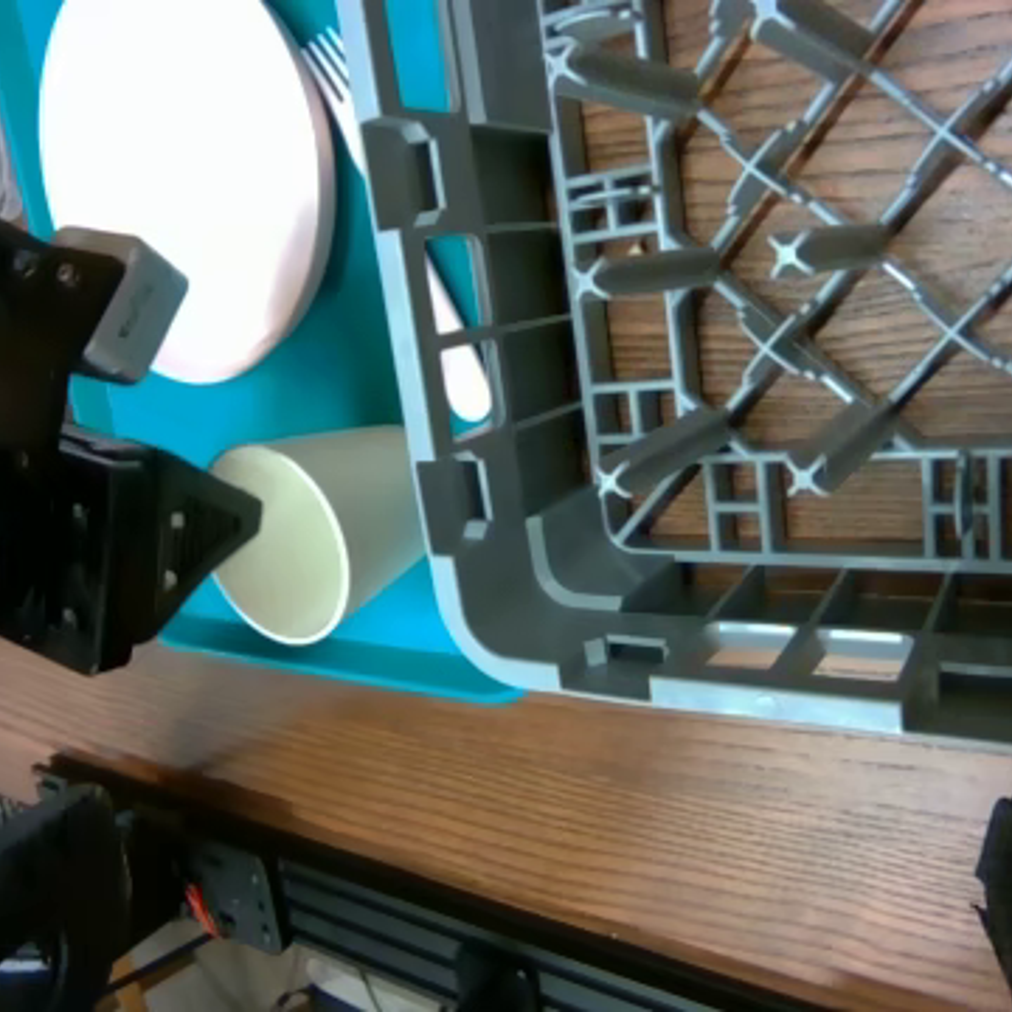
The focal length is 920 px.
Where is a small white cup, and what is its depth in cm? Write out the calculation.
Position in the image: (333, 546)
Edges: (300, 440), (329, 631)
Size in the image = sqrt((329 - 300)^2 + (631 - 440)^2) = 193 px
Actual size: about 7.0 cm
Distance from the camera = focal length * actual size / size in the image = 920 * 7.0 / 193 = 33.4 cm
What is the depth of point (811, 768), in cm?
34.7
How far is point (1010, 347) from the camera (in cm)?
26.8
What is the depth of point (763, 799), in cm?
36.2
